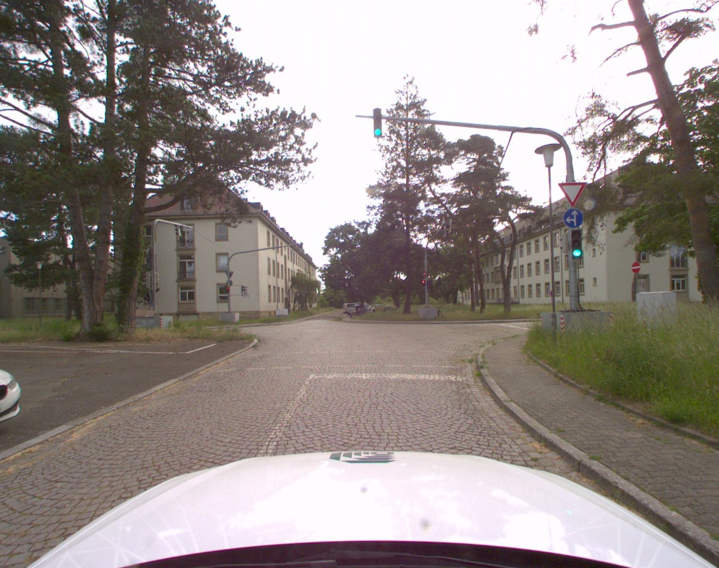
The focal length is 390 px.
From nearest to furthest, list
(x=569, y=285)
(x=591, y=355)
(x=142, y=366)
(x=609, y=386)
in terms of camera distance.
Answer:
(x=609, y=386), (x=591, y=355), (x=142, y=366), (x=569, y=285)

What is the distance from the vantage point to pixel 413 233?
42430 millimetres

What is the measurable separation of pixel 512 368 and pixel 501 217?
78.4ft

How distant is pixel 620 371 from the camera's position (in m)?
5.76

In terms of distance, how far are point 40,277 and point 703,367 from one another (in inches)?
1796

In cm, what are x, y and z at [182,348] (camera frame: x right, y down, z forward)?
(-635, 230, 1395)

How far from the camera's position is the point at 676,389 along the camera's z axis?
15.6 feet

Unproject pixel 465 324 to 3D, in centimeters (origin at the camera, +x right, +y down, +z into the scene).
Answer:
(707, 269, 2599)

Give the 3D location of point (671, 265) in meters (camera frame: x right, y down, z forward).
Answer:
(35.73, -2.00, 45.30)

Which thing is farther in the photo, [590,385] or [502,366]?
[502,366]

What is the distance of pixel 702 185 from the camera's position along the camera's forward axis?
12.3 meters

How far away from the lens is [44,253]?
35399mm

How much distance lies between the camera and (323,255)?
56.2 m

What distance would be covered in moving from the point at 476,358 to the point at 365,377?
12.8ft

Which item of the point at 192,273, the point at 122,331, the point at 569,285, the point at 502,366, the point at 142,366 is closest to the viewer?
the point at 502,366

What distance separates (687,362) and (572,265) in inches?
2112

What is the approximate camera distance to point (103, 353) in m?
12.5

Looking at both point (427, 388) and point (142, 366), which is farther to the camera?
point (142, 366)

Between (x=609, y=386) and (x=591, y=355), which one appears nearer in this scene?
(x=609, y=386)

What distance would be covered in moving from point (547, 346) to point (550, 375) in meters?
2.17

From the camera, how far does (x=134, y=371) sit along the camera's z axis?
9317 mm

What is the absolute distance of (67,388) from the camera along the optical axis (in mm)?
7335

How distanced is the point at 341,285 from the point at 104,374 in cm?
4467
